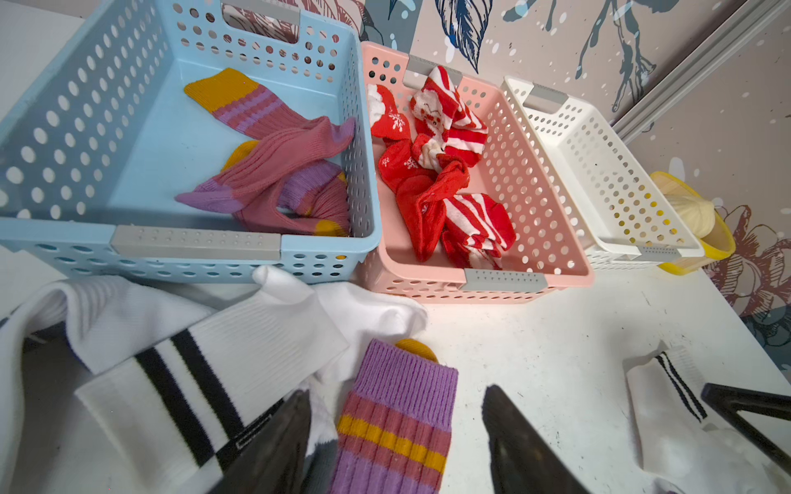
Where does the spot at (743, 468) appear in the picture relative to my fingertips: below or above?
below
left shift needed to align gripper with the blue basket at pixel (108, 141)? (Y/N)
Y
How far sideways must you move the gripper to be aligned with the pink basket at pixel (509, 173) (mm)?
right: 152 mm
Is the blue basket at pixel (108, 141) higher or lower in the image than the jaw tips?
higher
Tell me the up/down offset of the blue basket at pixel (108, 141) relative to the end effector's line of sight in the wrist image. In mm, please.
up: 55 mm
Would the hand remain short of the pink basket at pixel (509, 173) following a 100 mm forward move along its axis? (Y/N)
Y
